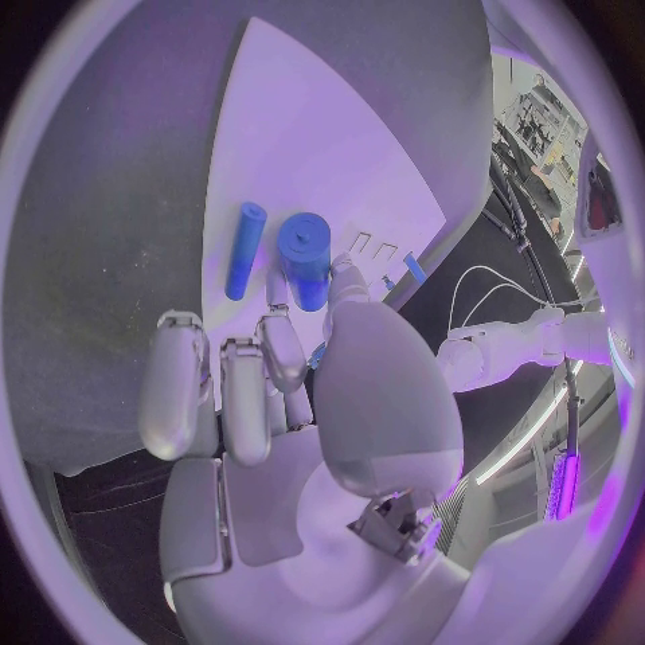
Query: Is a blue peg visible? Yes or no?
Result: yes
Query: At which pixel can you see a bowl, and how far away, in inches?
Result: not in the image
Query: What's the camera's distance to the spot at 375,286?
Result: about 11.0 inches
